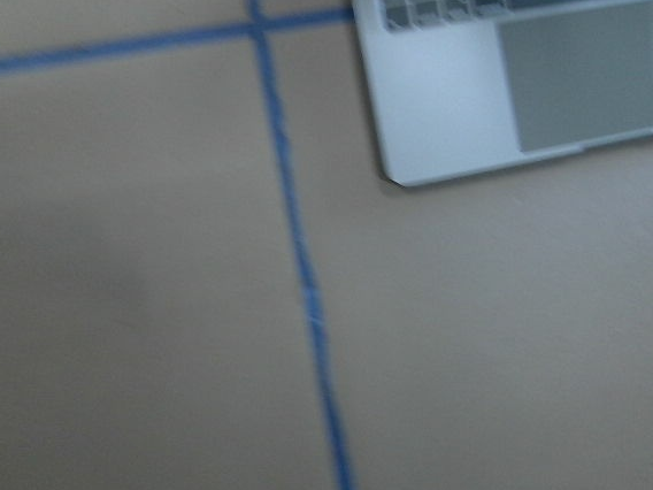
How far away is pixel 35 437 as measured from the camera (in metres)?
0.296

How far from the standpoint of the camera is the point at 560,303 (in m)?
0.341

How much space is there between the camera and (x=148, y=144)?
30.7cm

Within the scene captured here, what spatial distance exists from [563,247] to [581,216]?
0.024 metres

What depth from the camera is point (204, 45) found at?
12.24 inches

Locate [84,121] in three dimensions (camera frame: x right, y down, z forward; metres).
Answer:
(-0.136, -0.070, 0.302)

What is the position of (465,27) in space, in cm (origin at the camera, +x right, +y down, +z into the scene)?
(8.6, -13.5, 32.9)

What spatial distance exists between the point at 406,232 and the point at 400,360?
0.078 metres

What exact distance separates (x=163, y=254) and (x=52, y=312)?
6.8 cm

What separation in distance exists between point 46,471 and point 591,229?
0.356 meters

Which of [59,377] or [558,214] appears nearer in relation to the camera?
[59,377]

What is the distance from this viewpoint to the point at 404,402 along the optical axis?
324 mm

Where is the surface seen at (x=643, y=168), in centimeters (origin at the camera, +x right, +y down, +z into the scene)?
(21.0, -5.1, 35.1)

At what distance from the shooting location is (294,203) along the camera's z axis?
31.7 centimetres

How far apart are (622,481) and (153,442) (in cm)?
29.6

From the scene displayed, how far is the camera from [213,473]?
1.011 feet

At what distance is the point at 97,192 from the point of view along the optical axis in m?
0.302

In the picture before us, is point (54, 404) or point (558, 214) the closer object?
point (54, 404)

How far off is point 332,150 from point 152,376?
0.168 meters

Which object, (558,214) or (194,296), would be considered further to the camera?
(558,214)

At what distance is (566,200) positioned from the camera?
1.123 ft
